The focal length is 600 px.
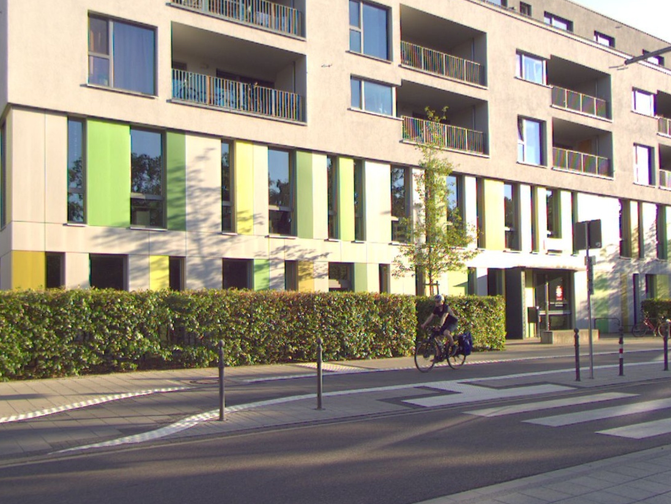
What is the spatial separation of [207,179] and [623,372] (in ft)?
40.7

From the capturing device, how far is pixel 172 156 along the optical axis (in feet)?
59.6

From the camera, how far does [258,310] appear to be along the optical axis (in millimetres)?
15003

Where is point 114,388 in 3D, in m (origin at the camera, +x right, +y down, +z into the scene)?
(-3.88, 2.29, 10.09)

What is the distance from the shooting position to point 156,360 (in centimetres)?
1407

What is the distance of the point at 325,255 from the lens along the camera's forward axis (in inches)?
846

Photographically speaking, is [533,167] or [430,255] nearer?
[430,255]

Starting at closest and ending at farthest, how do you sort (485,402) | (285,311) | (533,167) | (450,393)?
(485,402) < (450,393) < (285,311) < (533,167)

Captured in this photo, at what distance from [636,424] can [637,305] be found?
26617mm

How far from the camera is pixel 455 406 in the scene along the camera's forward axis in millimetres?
9026

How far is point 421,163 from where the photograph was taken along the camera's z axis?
2042 cm

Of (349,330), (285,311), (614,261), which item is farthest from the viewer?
(614,261)

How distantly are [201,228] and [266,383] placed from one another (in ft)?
28.3

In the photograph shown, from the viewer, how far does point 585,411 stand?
8.62 meters

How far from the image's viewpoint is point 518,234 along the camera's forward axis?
92.6 feet

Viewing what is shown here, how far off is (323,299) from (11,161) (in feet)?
29.8

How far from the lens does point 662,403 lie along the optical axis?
30.5ft

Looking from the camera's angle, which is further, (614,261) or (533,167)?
(614,261)

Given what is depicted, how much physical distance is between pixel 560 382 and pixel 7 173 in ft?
46.6

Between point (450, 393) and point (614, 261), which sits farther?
point (614, 261)

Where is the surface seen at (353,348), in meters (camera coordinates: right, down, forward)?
(0.46, 2.56, 16.74)

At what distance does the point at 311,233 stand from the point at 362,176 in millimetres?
3220

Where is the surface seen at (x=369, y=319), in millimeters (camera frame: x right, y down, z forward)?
(926, 1831, 17056)
